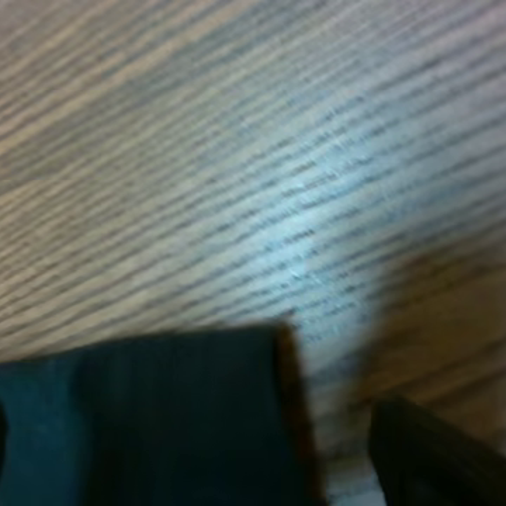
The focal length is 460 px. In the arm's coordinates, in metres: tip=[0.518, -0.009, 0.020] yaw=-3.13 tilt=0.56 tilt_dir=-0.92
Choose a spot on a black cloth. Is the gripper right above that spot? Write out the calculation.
Black cloth: at (145, 413)
Where the gripper would land: (222, 386)
Offset right in the image: about -0.023 m
Offset up in the image: about -0.011 m
Image right, in the arm's axes = (cos(yaw), sin(yaw)) = (cos(-3.13), sin(-3.13)) = (-1.000, -0.012)
Image up, in the arm's axes = (-sin(yaw), cos(yaw)) = (0.012, -1.000)
Move = offset right * image right + offset up * image up = -0.023 * (-1.000, -0.012) + (-0.011) * (0.012, -1.000) = (0.023, 0.011) m
Goal = tip + move = (0.518, -0.009) + (0.023, 0.011) = (0.541, 0.002) m
Distance to move = sqrt(0.023^2 + 0.011^2) = 0.025 m
Lined up (within 0.02 m)? 0.025 >= 0.02, so no
